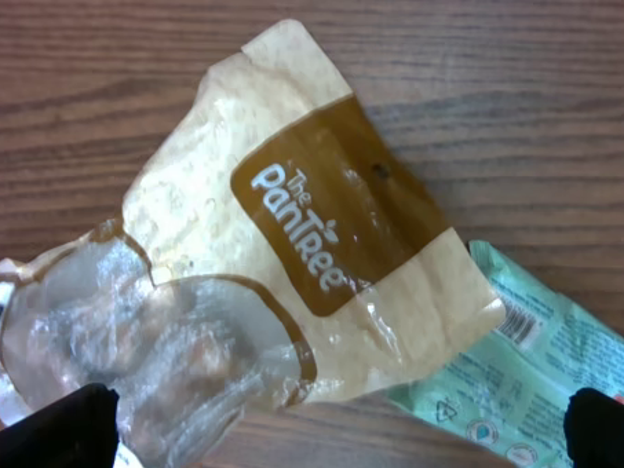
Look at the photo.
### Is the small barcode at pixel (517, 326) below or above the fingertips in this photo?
above

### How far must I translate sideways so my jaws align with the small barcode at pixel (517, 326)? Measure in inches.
2.6 in right

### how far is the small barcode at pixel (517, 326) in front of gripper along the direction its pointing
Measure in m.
0.080 m

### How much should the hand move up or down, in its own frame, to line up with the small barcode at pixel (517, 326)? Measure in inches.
1.3 in down

